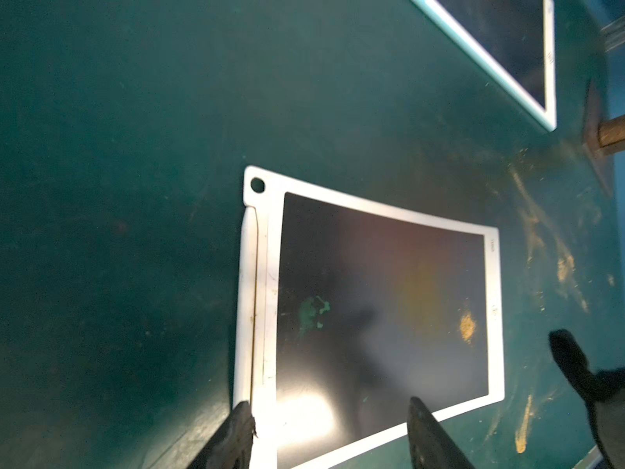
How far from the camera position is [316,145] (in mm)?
165

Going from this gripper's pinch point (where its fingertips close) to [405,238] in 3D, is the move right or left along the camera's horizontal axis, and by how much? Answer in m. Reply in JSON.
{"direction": "right", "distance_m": 0.063}

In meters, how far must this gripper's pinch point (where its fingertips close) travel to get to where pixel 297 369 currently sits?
0.054

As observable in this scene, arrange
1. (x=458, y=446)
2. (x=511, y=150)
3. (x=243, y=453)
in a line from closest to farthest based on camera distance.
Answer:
(x=243, y=453)
(x=458, y=446)
(x=511, y=150)

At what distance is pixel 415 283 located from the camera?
7.50 inches

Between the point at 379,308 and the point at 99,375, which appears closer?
the point at 99,375

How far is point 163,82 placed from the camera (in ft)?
0.429

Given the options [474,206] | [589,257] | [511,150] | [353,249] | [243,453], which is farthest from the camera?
[589,257]

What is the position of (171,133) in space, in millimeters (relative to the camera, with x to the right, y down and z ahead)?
(-64, -43, 129)

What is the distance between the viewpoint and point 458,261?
21.8 centimetres

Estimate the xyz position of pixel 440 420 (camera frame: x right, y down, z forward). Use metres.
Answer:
(0.100, 0.135, 0.187)

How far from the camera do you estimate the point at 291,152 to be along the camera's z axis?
0.512ft

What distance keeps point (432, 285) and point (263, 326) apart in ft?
0.447

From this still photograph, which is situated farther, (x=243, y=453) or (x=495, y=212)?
(x=495, y=212)

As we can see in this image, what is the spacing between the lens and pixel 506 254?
255 millimetres

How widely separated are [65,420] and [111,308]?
0.040 metres

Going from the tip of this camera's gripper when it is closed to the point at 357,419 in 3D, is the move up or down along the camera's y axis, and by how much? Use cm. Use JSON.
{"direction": "down", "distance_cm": 5.1}

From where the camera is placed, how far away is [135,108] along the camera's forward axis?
124 mm

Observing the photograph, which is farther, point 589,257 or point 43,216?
point 589,257

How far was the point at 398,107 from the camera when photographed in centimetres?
20.3

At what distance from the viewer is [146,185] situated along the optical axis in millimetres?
122

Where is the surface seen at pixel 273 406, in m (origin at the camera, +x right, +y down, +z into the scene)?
(-0.020, 0.084, 0.133)

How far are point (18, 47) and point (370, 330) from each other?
0.654ft

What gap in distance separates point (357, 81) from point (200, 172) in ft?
0.403

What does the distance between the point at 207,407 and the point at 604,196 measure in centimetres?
64.6

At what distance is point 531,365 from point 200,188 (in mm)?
351

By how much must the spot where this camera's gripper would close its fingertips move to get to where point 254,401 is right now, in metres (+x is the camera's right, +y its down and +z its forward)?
(-0.036, 0.021, 0.038)
